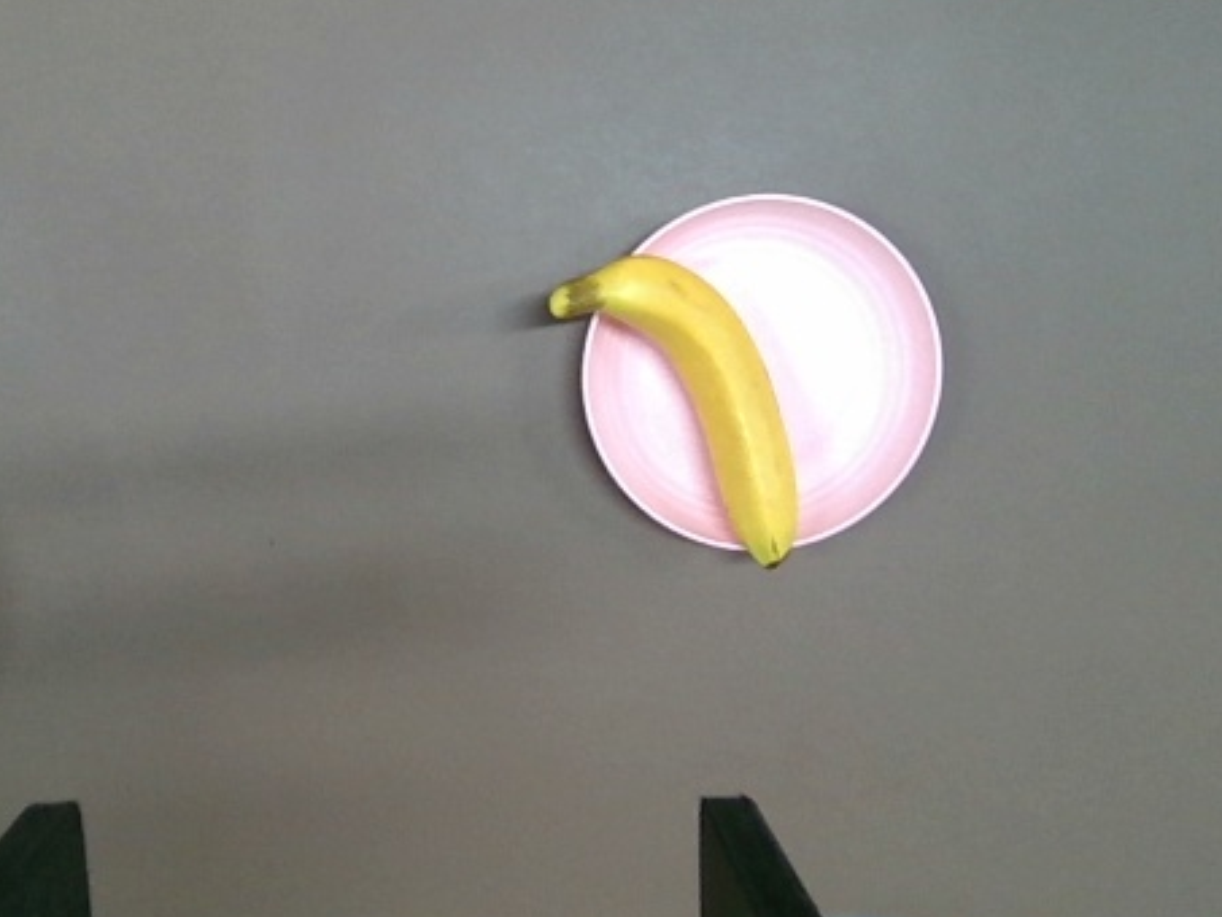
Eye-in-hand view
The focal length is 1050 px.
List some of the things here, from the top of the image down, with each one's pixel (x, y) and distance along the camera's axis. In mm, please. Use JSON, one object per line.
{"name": "pink plate", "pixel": [845, 330], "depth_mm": 580}
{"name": "yellow banana", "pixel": [716, 360], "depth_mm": 552}

